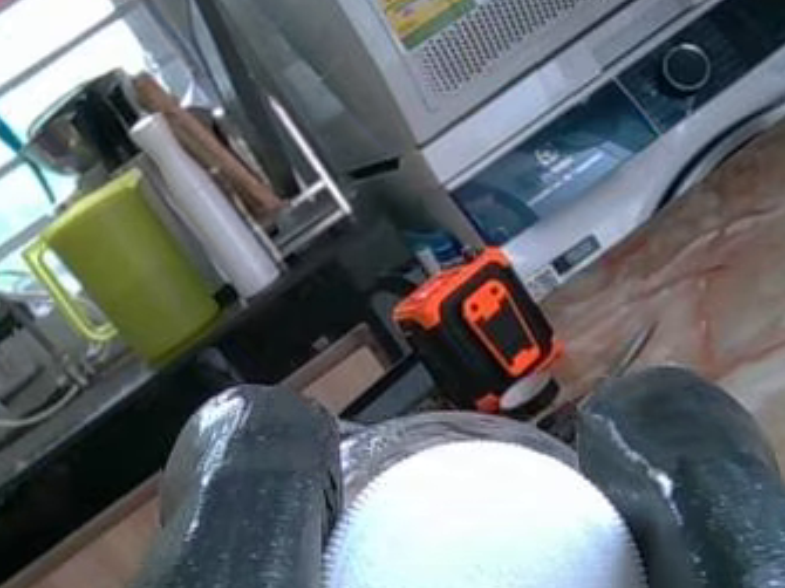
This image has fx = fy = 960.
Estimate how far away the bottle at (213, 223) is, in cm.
102.0
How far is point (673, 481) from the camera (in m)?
0.08
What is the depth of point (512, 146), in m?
0.97
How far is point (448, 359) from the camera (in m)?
0.67
